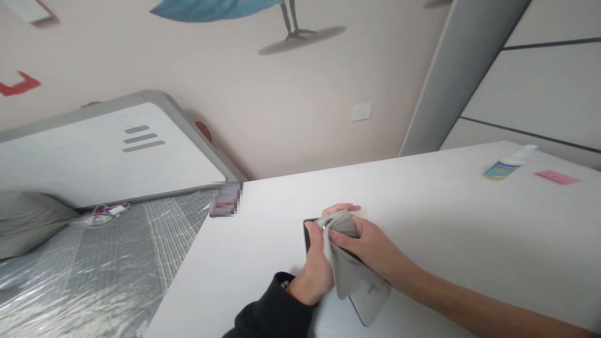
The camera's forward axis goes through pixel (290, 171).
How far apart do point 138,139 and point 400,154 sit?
4.322 feet

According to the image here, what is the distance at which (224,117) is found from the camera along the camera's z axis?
835 mm

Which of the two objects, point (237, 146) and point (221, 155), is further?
point (237, 146)

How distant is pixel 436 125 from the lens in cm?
65.9

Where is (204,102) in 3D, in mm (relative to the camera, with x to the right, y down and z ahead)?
(-466, -495, 803)

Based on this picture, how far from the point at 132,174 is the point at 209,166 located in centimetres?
42.3

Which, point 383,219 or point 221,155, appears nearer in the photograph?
point 383,219

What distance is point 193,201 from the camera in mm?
797

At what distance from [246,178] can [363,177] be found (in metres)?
0.719

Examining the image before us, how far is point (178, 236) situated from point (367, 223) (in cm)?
74.9

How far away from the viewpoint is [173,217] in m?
0.727

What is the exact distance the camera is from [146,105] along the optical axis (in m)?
0.511

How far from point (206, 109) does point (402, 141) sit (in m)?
1.107

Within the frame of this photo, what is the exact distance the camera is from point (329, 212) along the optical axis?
0.233 metres

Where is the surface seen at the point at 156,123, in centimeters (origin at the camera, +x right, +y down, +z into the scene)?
(-50.8, -24.2, 56.3)

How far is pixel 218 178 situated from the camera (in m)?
0.798

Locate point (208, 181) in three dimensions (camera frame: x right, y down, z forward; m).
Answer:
(-0.445, 0.076, 0.807)

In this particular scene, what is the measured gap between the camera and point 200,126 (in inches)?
27.73

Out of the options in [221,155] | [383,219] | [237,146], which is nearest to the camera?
[383,219]

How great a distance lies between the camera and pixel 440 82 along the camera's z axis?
22.44 inches

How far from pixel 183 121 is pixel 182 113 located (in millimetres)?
35

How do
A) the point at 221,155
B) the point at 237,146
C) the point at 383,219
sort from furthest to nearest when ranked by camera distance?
the point at 237,146 → the point at 221,155 → the point at 383,219
